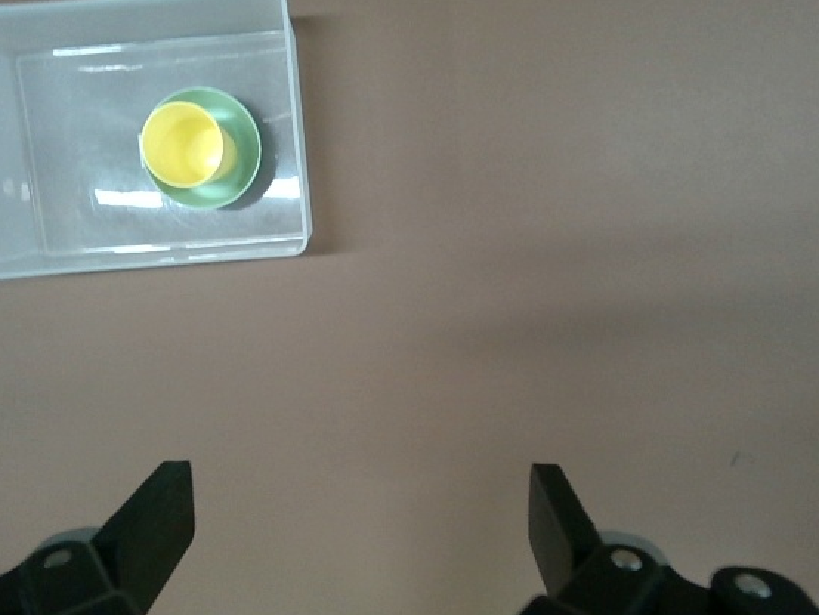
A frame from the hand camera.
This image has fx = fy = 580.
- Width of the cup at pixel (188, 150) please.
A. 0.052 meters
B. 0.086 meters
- B.
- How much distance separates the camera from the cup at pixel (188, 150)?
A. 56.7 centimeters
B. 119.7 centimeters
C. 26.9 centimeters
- A.
